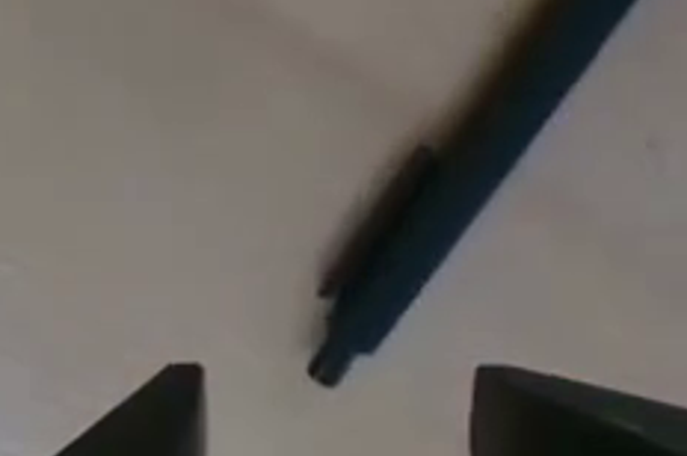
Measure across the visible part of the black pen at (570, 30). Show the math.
Actual size ≈ 1.1 cm
Edge pixels: (538, 6), (599, 52)
Size in pixels = √((599 - 538)² + (52 - 6)²) = 76 px
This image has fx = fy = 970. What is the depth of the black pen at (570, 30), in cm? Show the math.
Distance = focal length × actual size / size in pixels = 970 × 1.1 / 76 = 14.0 cm
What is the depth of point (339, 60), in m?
0.145
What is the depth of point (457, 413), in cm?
17.5
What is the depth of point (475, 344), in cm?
16.8
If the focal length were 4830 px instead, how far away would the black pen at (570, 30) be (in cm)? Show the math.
Distance = focal length × actual size / size in pixels = 4830 × 1.1 / 76 = 69.9 cm
